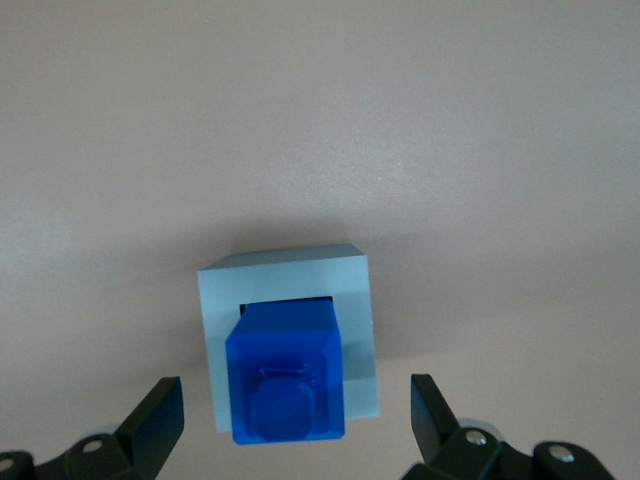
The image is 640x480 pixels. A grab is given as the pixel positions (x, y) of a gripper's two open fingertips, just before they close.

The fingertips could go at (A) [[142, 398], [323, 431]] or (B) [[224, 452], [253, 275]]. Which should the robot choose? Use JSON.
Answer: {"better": "B", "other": "slips"}

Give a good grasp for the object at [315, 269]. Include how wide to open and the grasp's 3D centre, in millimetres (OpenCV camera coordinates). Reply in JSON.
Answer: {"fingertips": [[195, 356], [378, 378]], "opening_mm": 82, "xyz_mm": [-16, 57, 171]}

